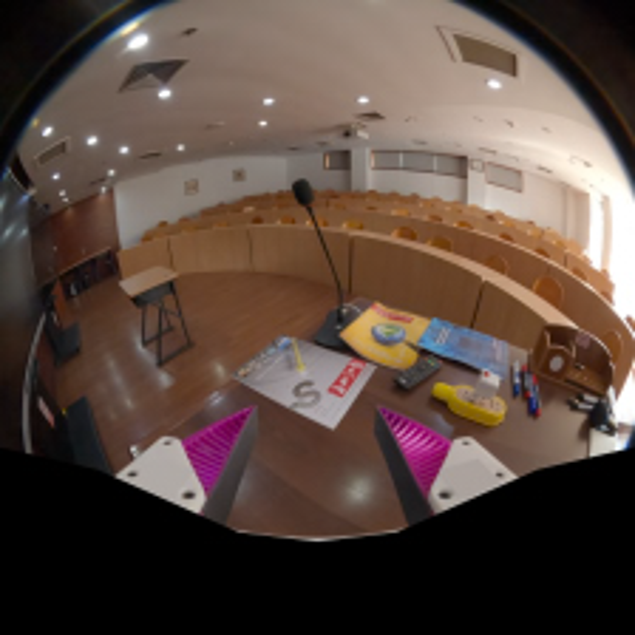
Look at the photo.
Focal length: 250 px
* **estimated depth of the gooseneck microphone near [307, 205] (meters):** 0.42
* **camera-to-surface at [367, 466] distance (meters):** 0.36
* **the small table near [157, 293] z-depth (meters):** 1.82
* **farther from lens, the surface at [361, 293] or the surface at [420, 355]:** surface at [361, 293]
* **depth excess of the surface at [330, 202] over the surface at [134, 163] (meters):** 2.42
